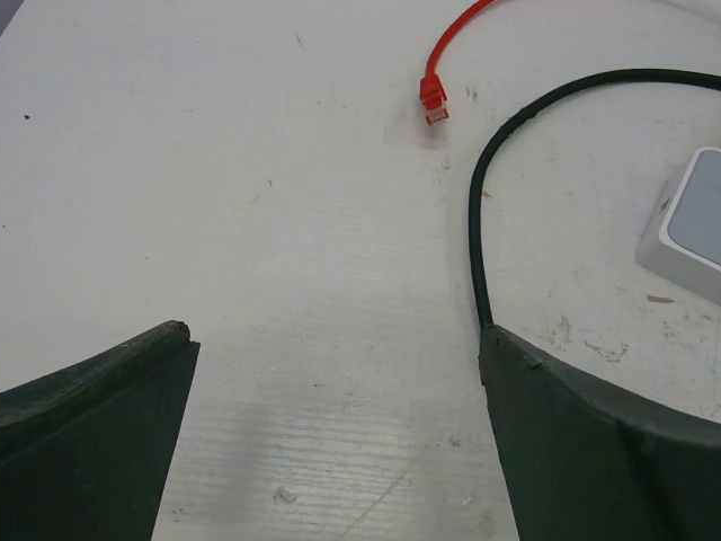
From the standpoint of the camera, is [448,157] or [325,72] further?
[325,72]

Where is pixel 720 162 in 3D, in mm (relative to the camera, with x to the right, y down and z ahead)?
(181, -54, 247)

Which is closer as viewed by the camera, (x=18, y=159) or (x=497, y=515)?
(x=497, y=515)

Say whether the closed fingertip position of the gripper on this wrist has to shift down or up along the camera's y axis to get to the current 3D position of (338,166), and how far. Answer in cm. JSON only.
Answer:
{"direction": "up", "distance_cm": 7.6}

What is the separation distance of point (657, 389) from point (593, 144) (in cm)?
14.3

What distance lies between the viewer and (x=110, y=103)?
28.7 cm

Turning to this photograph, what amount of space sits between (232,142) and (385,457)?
0.187m

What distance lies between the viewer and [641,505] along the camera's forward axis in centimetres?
6.3

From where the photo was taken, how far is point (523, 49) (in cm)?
32.3

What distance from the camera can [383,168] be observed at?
0.270 metres

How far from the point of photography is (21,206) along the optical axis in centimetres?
24.9

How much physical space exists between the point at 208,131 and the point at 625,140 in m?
0.242

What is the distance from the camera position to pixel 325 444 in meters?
0.199

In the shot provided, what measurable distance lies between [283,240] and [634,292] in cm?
17.4

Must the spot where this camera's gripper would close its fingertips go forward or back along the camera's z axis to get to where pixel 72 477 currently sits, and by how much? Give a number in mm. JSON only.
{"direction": "back", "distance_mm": 64}

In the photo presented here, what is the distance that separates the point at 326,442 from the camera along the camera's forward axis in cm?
19.9

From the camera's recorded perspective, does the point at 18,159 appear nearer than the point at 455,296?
No

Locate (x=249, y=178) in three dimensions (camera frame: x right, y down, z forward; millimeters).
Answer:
(-60, -50, 263)

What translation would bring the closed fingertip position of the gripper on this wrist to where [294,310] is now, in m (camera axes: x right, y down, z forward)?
(-0.022, 0.000, 0.078)

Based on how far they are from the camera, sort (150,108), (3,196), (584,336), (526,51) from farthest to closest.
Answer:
(526,51) > (150,108) > (3,196) > (584,336)

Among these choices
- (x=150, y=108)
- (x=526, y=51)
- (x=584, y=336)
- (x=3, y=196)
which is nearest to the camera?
(x=584, y=336)

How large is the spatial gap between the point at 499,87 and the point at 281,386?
0.734 feet

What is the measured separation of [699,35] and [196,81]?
1.103 feet

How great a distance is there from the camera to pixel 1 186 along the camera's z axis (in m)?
0.255

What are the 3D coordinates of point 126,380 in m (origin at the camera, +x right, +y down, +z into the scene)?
(-0.051, 0.024, 0.105)

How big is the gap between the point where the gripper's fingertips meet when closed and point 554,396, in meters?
0.073

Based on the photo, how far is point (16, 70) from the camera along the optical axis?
0.976ft
